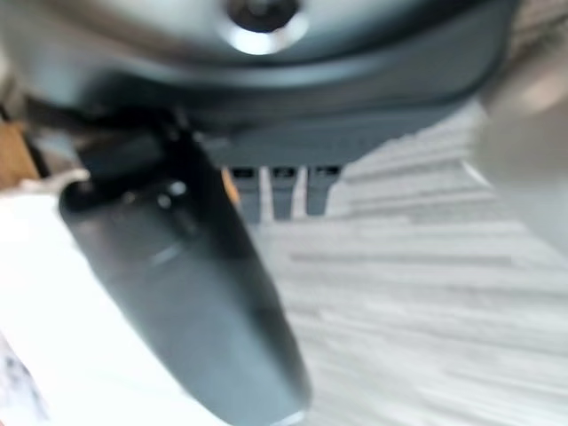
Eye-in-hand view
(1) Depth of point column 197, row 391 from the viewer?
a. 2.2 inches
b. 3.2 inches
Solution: b
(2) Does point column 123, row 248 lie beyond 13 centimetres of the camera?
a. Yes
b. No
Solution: b
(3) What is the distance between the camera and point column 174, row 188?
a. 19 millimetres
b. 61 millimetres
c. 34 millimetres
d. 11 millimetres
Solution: b
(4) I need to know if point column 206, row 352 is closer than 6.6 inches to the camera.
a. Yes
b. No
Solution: a
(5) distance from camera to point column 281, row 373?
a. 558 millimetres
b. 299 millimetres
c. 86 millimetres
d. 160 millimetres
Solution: c
